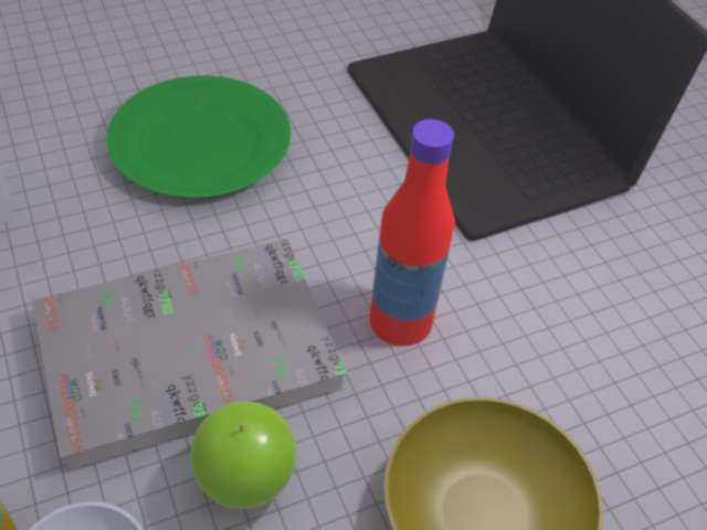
What's the depth to the laptop at pixel (541, 103)?
=> That's 989mm.
How far does the bottle at pixel (414, 242) lie from the point of view of this shot?
=> About 661mm from the camera.
From where the camera stands, is the plate at pixel (198, 136) or pixel (194, 279) closer?
=> Pixel (194, 279) is in front.
Which sits in front relative to the camera, pixel (516, 113) or the book at pixel (180, 350)?
=> Pretty sure it's the book at pixel (180, 350).
Depth-wise, which is further back, pixel (262, 337) or pixel (77, 165)?
=> Pixel (77, 165) is further away.
how far apart the book at pixel (180, 350) and the bottle at pixel (414, 242)
=> Straight line: 225mm.
Let me know whether pixel (520, 407) is farther from the camera than 1000mm. True or false?
=> False
